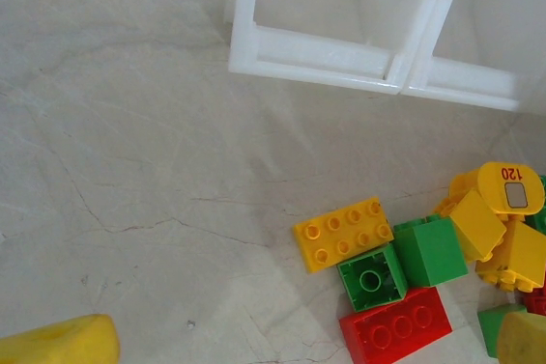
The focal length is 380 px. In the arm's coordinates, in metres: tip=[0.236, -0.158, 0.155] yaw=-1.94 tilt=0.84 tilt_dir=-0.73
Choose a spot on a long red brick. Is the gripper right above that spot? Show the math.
Long red brick: pixel (395, 327)
Where the gripper would land: (217, 324)
Offset right in the picture ≈ 0.101 m
Offset up in the picture ≈ -0.004 m
Picture right, in the arm's axes = (cos(yaw), sin(yaw)) = (cos(-1.94), sin(-1.94)) = (-0.361, -0.933)
Picture up, in the arm's axes = (-sin(yaw), cos(yaw)) = (0.933, -0.361)
Move = offset right · picture right + offset up · picture up = 0.101 · (-0.361, -0.933) + (-0.004) · (0.933, -0.361) = (-0.040, -0.093) m
New position = tip + move = (0.236, -0.158) + (-0.040, -0.093) = (0.196, -0.251) m
Distance to move = √((-0.040)² + (-0.093)²) = 0.101 m
Lined up (within 0.02 m)? 0.101 ≥ 0.02, so no
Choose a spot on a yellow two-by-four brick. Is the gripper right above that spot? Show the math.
Yellow two-by-four brick: pixel (343, 235)
Where the gripper would land: (217, 324)
Offset right in the picture ≈ 0.074 m
Offset up in the picture ≈ 0.053 m
Picture right, in the arm's axes = (cos(yaw), sin(yaw)) = (cos(-1.94), sin(-1.94)) = (-0.361, -0.933)
Picture up, in the arm's axes = (-sin(yaw), cos(yaw)) = (0.933, -0.361)
Move = offset right · picture right + offset up · picture up = 0.074 · (-0.361, -0.933) + 0.053 · (0.933, -0.361) = (0.023, -0.088) m
New position = tip + move = (0.236, -0.158) + (0.023, -0.088) = (0.259, -0.246) m
Distance to move = √(0.023² + (-0.088)²) = 0.091 m
Lined up (within 0.02 m)? 0.091 ≥ 0.02, so no
